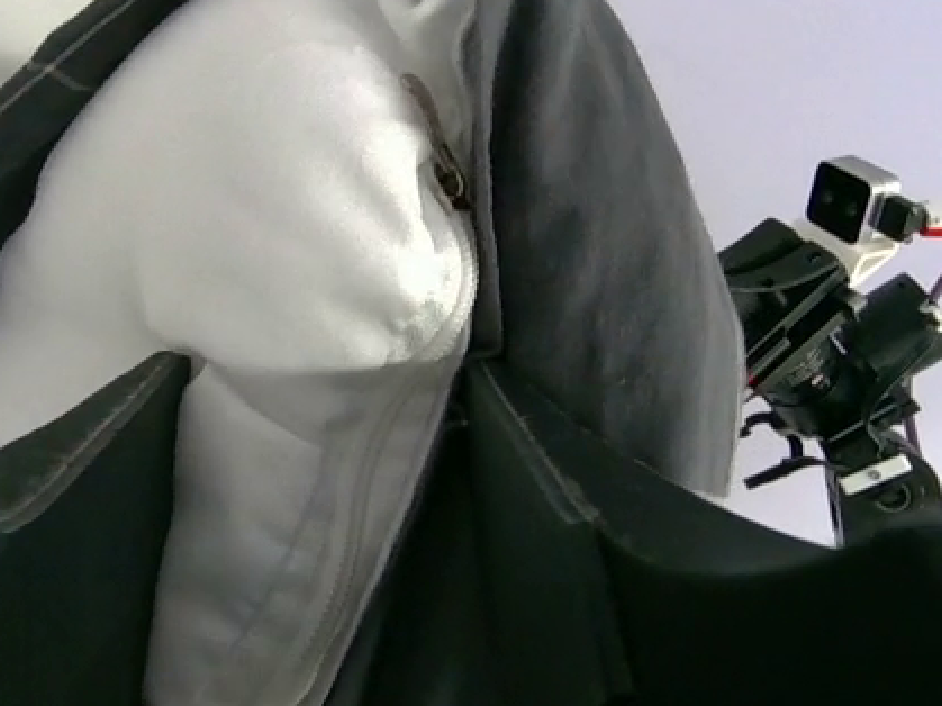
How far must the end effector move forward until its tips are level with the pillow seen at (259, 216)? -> Around 0.008 meters forward.
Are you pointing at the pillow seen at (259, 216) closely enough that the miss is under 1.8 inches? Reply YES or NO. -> YES.
